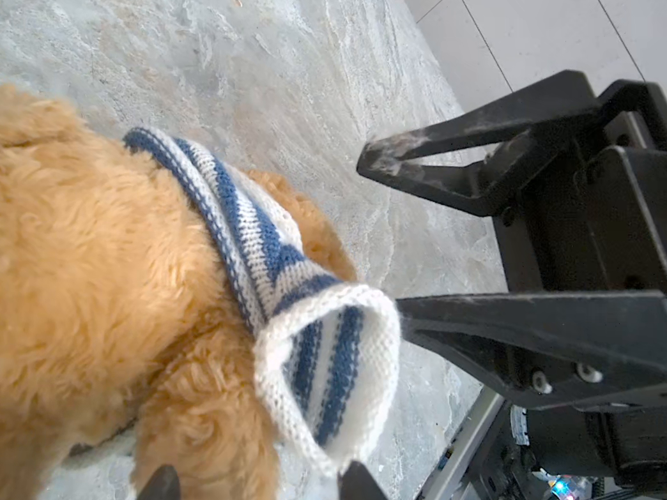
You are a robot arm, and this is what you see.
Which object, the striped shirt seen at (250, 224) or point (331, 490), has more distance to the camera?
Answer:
Point (331, 490).
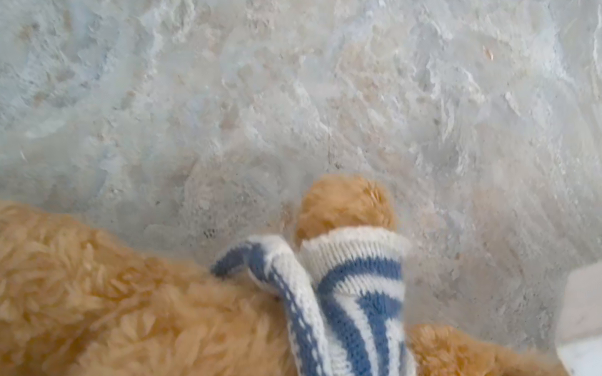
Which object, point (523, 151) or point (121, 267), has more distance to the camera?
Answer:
Point (523, 151).
